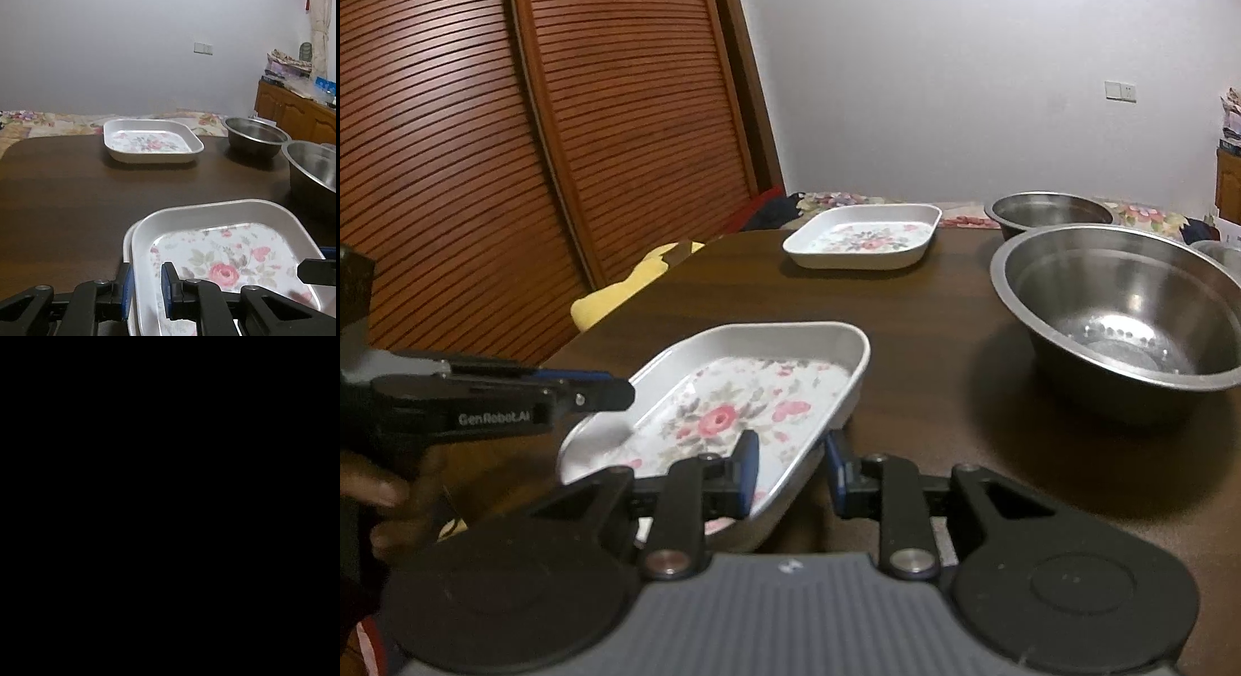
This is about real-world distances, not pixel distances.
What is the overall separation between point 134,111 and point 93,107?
0.355m

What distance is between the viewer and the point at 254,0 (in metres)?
1.991

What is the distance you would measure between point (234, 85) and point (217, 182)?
2.223m

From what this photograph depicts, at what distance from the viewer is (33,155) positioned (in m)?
0.373

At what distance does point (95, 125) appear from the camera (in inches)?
51.90

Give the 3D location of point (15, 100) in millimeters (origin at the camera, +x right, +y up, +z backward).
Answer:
(-1270, 622, -1955)

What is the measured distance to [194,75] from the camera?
224.1 centimetres

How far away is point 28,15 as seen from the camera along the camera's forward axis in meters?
1.665

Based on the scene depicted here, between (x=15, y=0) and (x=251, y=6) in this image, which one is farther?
(x=251, y=6)

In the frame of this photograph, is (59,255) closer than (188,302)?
No

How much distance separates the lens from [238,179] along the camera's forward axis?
1.215 ft

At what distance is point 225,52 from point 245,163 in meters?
2.087

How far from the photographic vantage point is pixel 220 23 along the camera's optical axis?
81.03 inches

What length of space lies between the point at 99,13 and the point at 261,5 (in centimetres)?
142.4

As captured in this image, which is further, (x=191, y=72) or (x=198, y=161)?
(x=191, y=72)

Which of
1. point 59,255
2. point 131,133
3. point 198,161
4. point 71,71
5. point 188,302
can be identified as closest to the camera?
point 188,302

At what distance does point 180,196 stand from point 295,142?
0.206 meters

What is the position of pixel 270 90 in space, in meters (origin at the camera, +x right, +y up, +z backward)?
(0.920, 0.719, -2.206)

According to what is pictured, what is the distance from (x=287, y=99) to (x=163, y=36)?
44.37 inches

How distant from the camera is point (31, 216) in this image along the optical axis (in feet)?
0.808

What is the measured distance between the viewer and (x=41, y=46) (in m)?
1.823

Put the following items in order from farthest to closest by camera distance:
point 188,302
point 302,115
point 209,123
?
1. point 302,115
2. point 209,123
3. point 188,302

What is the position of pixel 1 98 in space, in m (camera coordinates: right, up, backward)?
(-1.402, 0.655, -1.910)
